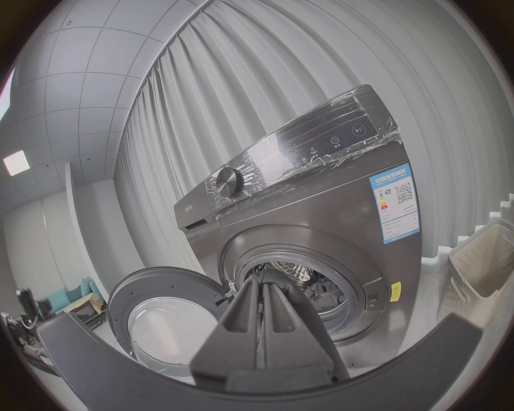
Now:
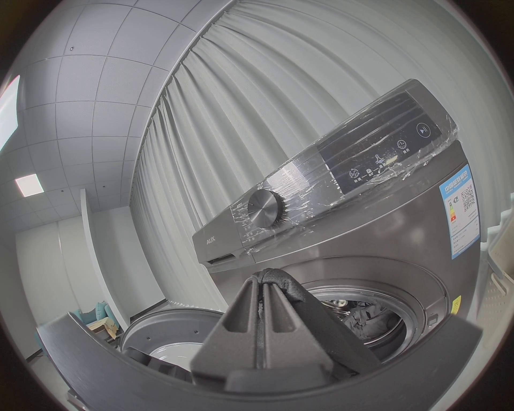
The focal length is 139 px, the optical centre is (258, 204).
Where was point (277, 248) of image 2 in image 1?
[237, 214]
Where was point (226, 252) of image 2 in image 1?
[200, 218]
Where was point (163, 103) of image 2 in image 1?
[154, 75]
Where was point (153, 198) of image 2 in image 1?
[138, 171]
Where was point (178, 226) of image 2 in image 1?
[162, 200]
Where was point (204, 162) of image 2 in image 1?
[190, 138]
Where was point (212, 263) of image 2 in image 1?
[189, 229]
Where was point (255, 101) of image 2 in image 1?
[245, 83]
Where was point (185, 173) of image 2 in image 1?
[171, 148]
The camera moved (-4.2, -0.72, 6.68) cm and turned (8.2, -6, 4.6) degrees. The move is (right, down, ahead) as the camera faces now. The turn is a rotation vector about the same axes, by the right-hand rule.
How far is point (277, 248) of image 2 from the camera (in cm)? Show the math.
Match in image 1: (237, 214)
Lens distortion: small
With the camera's turn undone = (237, 214) rotated by (-8.2, 6, -4.6) degrees = (253, 235)
Disparity in x = 253 - 277 = -24 px
Pixels from centre = 253 - 258 = -5 px
Depth = (focal length × move right - pixels from centre × move ahead) / disparity = (139 × (-4.2) - (-5) × 6.68) / (-24) = (-583.8 - (-33.4)) / (-24) = -550.4 / (-24) = 22.9 cm
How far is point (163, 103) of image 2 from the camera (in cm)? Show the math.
Match in image 1: (154, 75)
Lens distortion: too large to triangulate
Depth by eye ≈ 142.4 cm
